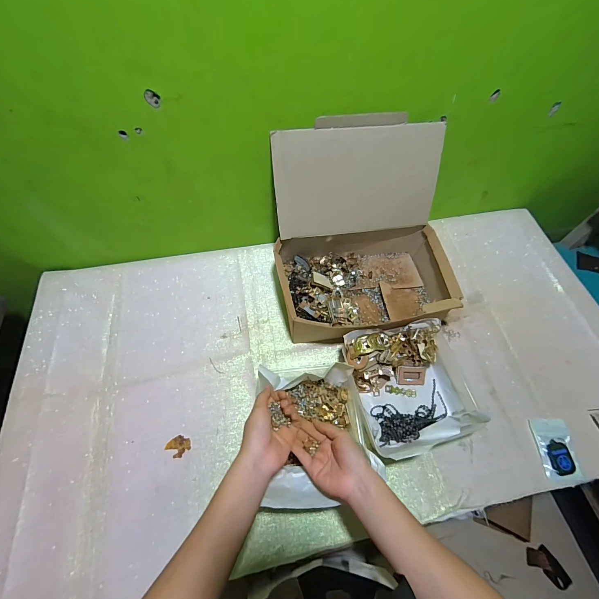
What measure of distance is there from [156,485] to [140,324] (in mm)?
297

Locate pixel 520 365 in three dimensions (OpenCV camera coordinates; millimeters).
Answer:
(452, 134, 590)

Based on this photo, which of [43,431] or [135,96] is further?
[43,431]

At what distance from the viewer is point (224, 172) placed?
1.772 ft

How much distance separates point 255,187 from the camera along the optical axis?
0.58 metres

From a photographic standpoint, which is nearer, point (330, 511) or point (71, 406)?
point (330, 511)

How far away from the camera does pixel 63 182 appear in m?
0.51

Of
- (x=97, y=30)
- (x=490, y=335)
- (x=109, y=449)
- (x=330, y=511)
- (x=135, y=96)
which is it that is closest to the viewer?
(x=97, y=30)

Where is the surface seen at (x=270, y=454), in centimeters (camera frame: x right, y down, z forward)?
(-3.6, 19.3, 37.6)

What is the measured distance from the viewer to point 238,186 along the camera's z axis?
1.885ft

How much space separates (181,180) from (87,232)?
245 mm

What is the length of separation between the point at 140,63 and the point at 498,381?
77.9 centimetres

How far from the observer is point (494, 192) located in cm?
74.3

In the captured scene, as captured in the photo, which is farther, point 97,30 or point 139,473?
point 139,473

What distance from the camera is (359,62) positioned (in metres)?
0.44

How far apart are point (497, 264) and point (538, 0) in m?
0.47

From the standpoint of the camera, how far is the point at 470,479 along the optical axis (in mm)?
494

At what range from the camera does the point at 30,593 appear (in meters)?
0.43

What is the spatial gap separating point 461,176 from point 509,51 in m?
0.26

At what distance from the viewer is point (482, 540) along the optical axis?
38.67 inches

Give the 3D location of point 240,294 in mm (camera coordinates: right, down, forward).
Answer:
(-127, -12, 661)

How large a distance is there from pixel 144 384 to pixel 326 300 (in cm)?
37.7

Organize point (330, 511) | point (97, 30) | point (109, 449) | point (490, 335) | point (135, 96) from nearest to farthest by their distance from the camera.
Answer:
1. point (97, 30)
2. point (135, 96)
3. point (330, 511)
4. point (109, 449)
5. point (490, 335)
